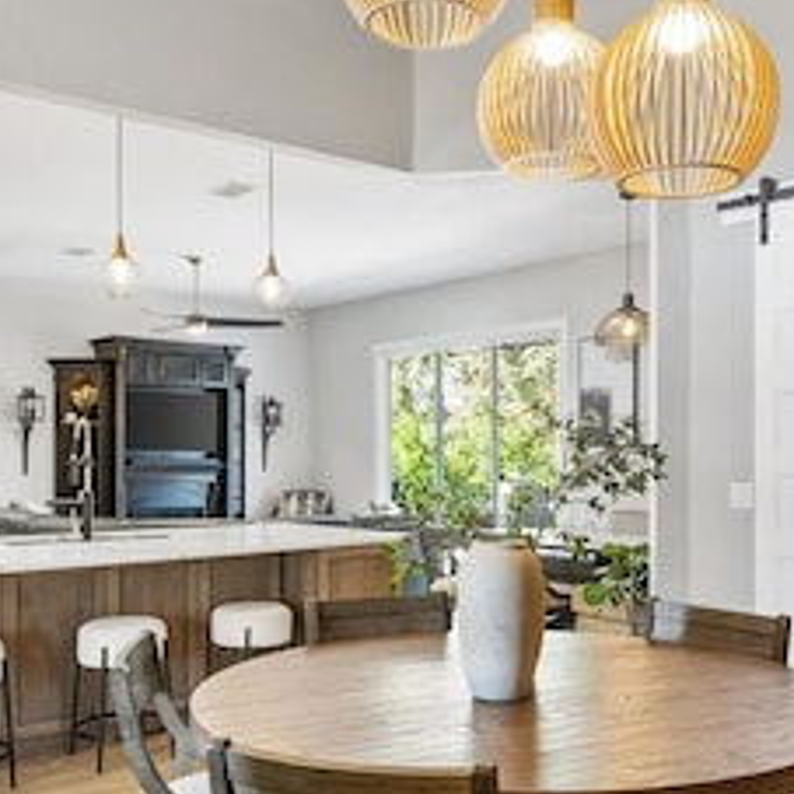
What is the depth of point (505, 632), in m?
2.08
